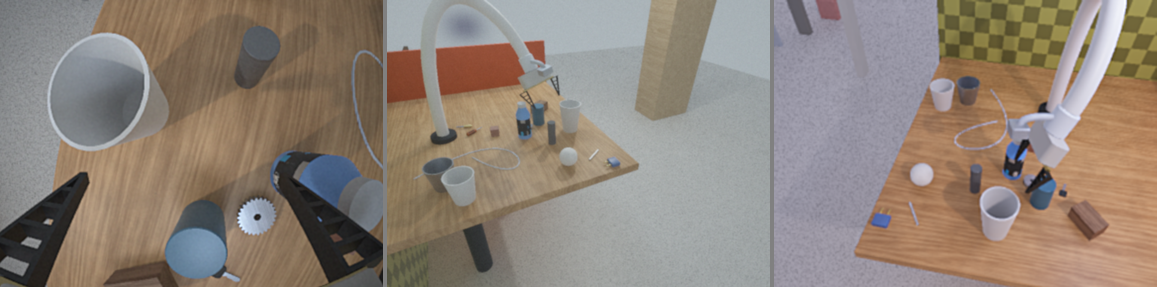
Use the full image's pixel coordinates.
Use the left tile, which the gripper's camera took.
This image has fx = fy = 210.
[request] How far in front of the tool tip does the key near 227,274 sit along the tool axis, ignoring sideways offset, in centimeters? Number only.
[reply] 3.1
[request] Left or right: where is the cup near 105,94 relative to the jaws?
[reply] left
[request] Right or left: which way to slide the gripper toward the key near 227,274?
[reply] right
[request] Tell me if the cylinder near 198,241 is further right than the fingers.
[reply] Yep
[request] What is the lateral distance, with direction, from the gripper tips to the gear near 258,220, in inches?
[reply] 3.4 to the right
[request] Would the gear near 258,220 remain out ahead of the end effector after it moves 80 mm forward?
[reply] Nope
